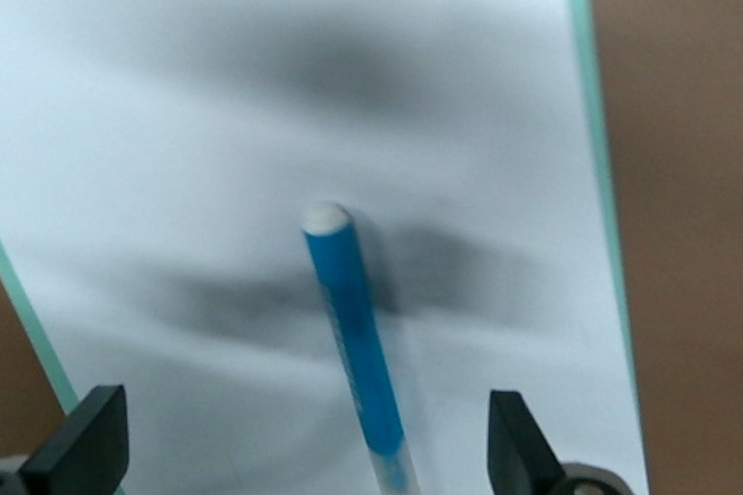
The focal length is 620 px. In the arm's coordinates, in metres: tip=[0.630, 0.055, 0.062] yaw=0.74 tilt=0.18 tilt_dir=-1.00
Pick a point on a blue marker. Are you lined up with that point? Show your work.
Blue marker: at (353, 339)
Where the gripper would land: (326, 304)
Offset right in the image ≈ 0.010 m
Offset up in the image ≈ -0.014 m
Image right, in the arm's axes = (cos(yaw), sin(yaw)) = (cos(0.74), sin(0.74)) = (0.738, 0.674)
Image up, in the arm's axes = (-sin(yaw), cos(yaw)) = (-0.674, 0.738)
Move = offset right * image right + offset up * image up = 0.010 * (0.738, 0.674) + (-0.014) * (-0.674, 0.738) = (0.017, -0.004) m
New position = tip + move = (0.630, 0.055) + (0.017, -0.004) = (0.647, 0.051) m
Distance to move = sqrt(0.017^2 + (-0.004)^2) = 0.017 m
Lined up (within 0.02 m)? 0.017 < 0.02, so yes
